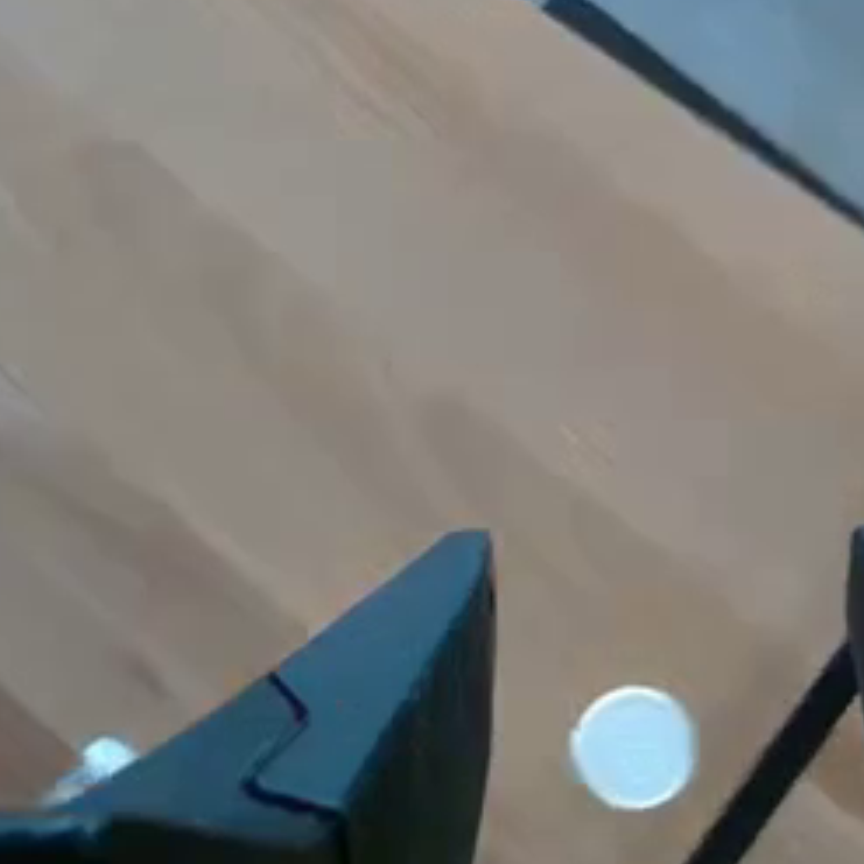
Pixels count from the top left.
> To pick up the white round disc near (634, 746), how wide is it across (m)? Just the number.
0.028
